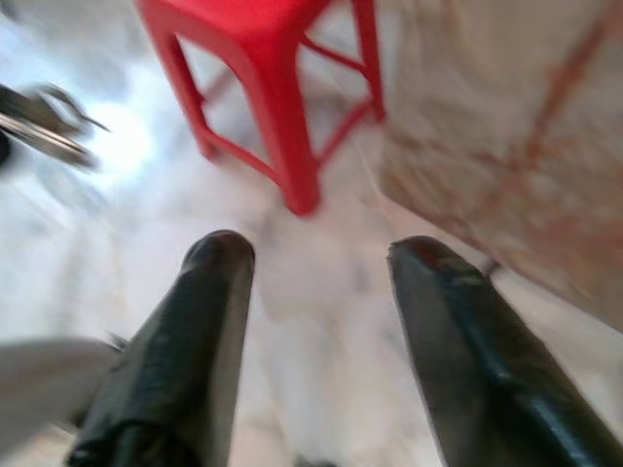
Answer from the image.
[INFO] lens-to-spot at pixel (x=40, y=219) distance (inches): 39.4
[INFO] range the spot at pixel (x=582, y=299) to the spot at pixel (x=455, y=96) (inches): 12.7
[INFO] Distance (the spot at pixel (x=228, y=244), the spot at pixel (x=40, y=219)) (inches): 44.8
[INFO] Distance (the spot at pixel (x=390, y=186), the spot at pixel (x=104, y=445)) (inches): 22.2
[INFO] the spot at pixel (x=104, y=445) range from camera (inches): 2.4
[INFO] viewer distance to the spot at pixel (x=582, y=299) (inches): 19.2
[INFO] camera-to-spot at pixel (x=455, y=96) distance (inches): 14.6
